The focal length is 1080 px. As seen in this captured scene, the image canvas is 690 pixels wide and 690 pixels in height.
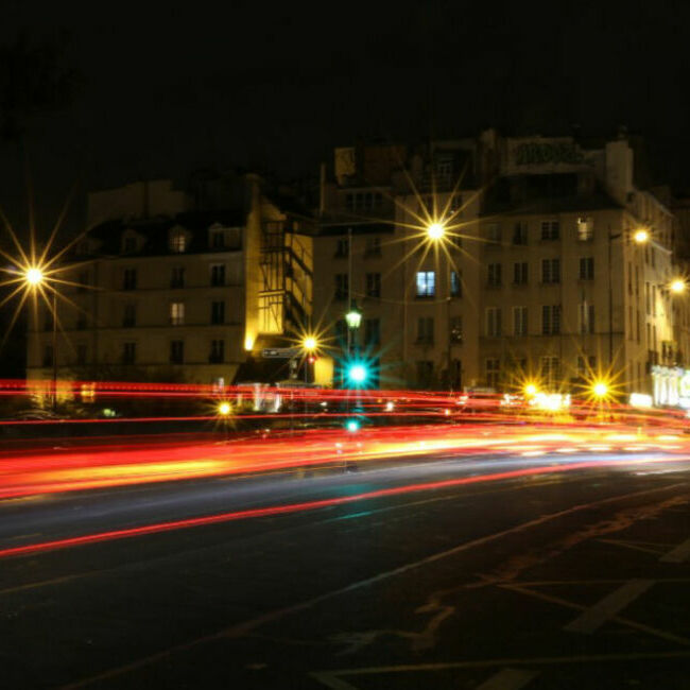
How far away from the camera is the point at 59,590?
9.80 metres

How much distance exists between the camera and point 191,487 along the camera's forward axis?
20.5 metres

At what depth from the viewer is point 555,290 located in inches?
2793

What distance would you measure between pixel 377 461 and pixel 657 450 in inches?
465

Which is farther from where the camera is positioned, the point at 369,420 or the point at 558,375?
the point at 558,375

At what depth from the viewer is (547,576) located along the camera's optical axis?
10.5 meters

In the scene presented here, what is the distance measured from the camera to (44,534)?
13617 millimetres

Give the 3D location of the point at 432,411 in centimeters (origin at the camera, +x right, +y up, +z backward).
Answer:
(439, -333, -5431)

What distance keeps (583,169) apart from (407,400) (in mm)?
24869

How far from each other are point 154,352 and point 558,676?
72.7 metres

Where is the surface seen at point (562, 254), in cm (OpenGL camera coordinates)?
(1423, 595, -7100)

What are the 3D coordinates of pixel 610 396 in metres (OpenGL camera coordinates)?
(16.63, -3.22, -67.75)

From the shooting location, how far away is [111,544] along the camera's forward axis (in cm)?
1286

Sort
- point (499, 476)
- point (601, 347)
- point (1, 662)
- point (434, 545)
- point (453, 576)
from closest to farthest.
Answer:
1. point (1, 662)
2. point (453, 576)
3. point (434, 545)
4. point (499, 476)
5. point (601, 347)

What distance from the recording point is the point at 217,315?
76.6 m

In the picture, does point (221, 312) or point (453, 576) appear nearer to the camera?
point (453, 576)

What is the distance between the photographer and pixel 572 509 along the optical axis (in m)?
16.5

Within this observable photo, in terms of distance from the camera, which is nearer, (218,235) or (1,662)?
(1,662)

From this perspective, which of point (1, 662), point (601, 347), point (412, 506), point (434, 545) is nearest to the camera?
point (1, 662)

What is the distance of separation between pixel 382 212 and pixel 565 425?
30257 millimetres

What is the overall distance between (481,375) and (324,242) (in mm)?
14231

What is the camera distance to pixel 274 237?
78.2m

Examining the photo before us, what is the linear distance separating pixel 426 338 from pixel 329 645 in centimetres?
6546
